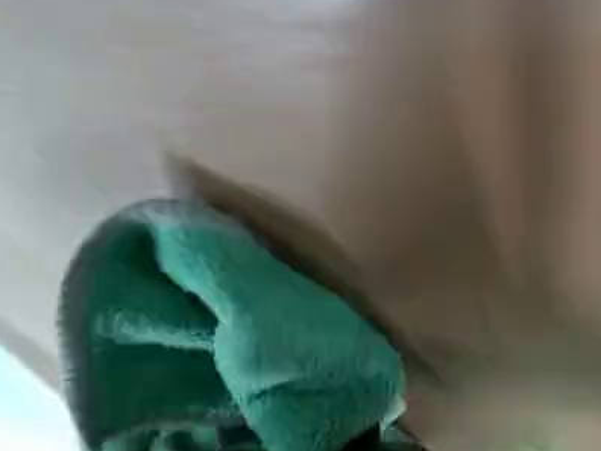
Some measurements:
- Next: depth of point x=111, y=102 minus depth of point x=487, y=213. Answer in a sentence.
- Behind point x=487, y=213, at a greater camera distance, sits point x=111, y=102, by 3 centimetres.
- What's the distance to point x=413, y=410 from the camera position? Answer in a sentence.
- Point x=413, y=410 appears at a camera distance of 17 centimetres.
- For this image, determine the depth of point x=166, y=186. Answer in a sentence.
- Point x=166, y=186 sits 15 centimetres from the camera.
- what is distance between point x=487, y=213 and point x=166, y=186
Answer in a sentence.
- From point x=487, y=213 to point x=166, y=186 it is 8 centimetres.
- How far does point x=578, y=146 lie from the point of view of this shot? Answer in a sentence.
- The camera sees point x=578, y=146 at a depth of 8 centimetres.
